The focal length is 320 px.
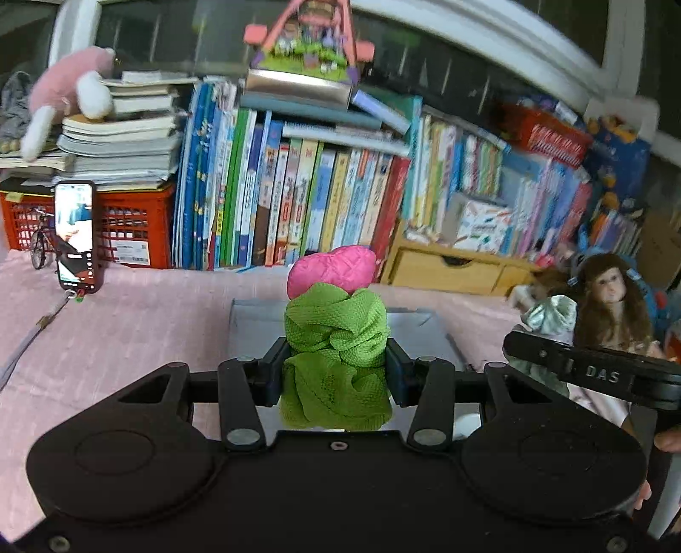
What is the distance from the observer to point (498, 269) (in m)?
0.59

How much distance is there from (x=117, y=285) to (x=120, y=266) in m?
0.05

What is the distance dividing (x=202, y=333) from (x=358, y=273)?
29.6 centimetres

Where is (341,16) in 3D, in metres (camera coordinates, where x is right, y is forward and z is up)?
(0.005, 0.401, 0.413)

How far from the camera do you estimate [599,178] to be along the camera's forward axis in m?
0.56

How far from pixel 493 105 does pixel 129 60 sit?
2.921 ft

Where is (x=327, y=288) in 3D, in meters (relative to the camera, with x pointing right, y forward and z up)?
(-0.005, 0.131, -0.008)

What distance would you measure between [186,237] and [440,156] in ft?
1.48

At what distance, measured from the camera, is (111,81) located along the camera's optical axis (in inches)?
12.18

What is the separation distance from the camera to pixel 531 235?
1.934ft

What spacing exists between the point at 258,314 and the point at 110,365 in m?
0.20

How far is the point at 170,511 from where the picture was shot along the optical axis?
3.5cm

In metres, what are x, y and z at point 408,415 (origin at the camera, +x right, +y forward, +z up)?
(0.076, 0.312, -0.159)

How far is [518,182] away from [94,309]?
74.4 centimetres

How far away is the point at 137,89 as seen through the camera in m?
0.33

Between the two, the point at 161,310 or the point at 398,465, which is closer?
the point at 398,465

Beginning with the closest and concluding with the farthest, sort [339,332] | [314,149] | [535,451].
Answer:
[535,451] < [339,332] < [314,149]

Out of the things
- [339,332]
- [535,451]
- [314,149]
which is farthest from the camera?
[314,149]

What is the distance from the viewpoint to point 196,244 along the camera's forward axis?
0.47m

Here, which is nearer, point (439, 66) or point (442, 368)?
point (442, 368)

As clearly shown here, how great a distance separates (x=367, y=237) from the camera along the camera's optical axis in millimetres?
555

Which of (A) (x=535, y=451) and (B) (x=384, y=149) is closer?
(A) (x=535, y=451)

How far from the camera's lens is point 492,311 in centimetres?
55.8
